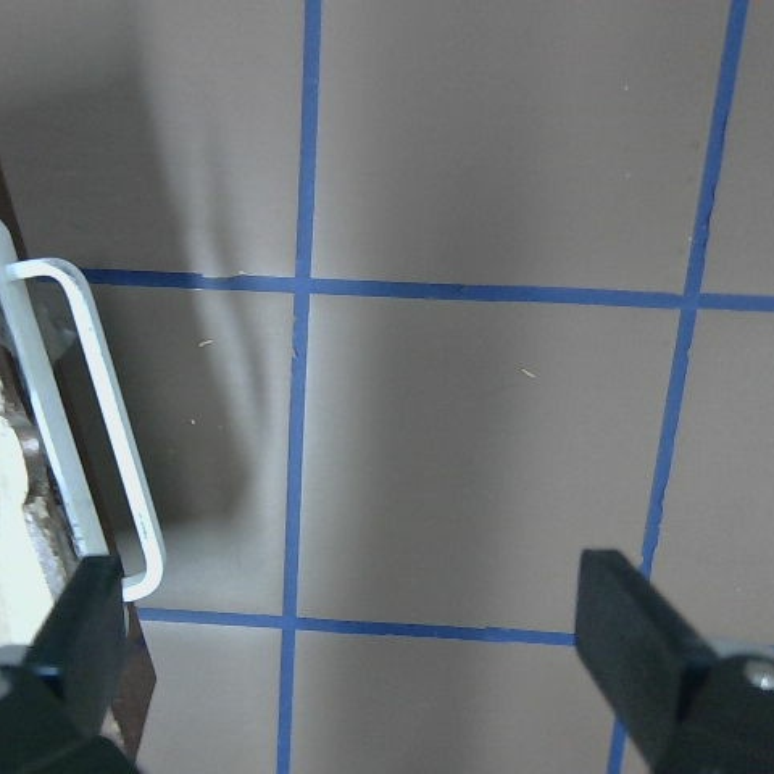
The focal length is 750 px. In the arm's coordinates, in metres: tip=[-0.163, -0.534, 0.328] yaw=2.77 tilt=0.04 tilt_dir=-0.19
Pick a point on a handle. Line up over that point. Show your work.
Handle: at (8, 270)
Where the gripper would land: (345, 337)
Offset right in the image: about -0.142 m
Offset up in the image: about 0.054 m
Image right, in the arm's axes = (cos(yaw), sin(yaw)) = (cos(2.77), sin(2.77)) = (-0.932, 0.363)
Image up, in the arm's axes = (-sin(yaw), cos(yaw)) = (-0.363, -0.932)
Move = offset right * image right + offset up * image up = -0.142 * (-0.932, 0.363) + 0.054 * (-0.363, -0.932) = (0.113, -0.102) m
New position = tip + move = (-0.163, -0.534) + (0.113, -0.102) = (-0.050, -0.636) m
Length of the move = sqrt(0.113^2 + (-0.102)^2) = 0.152 m
Already lined up (within 0.02 m)? 0.152 >= 0.02, so no
